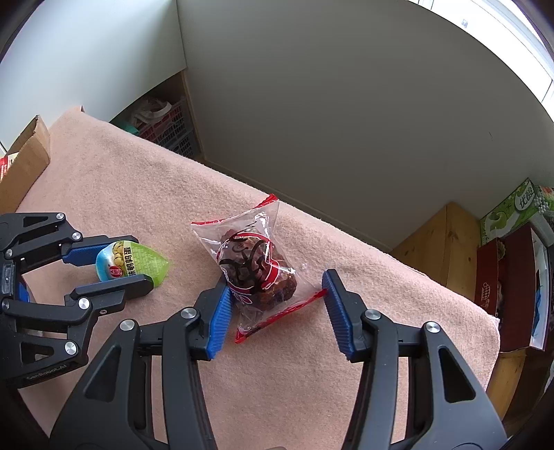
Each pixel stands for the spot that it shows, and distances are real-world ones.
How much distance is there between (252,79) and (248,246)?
0.58 m

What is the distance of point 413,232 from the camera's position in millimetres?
670

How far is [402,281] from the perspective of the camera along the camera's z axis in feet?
0.41

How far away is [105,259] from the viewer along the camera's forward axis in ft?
0.33

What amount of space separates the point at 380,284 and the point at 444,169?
511mm

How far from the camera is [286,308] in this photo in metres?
0.10

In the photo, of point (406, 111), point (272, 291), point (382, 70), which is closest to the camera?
point (272, 291)

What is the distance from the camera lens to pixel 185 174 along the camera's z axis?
0.530ft

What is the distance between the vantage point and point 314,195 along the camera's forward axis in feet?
2.65

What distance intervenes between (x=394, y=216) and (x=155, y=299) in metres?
0.74

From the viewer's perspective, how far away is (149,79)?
466 millimetres

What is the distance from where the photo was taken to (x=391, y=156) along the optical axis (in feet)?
1.65

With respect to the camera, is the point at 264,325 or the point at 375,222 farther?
the point at 375,222

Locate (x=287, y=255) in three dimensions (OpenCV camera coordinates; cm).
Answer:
(0.6, 2.4, 13.5)

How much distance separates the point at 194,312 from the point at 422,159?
0.59 metres

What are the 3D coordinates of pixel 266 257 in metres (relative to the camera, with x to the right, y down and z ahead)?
(-0.005, 0.018, 0.098)

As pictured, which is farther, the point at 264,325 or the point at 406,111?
the point at 406,111
